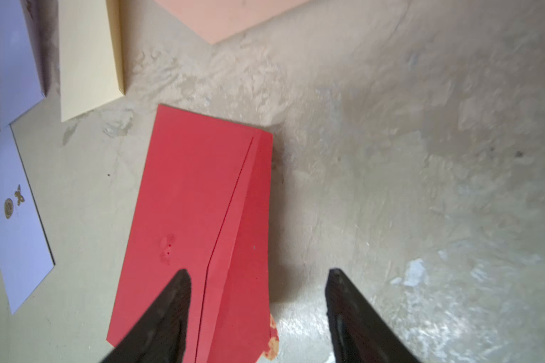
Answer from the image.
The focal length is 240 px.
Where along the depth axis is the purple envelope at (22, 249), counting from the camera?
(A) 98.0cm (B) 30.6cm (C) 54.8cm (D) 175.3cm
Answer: B
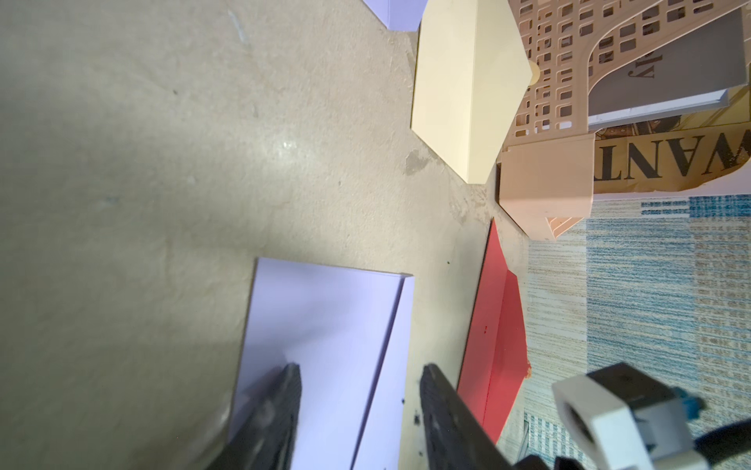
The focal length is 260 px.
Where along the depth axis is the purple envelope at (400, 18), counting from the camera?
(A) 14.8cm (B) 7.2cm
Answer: A
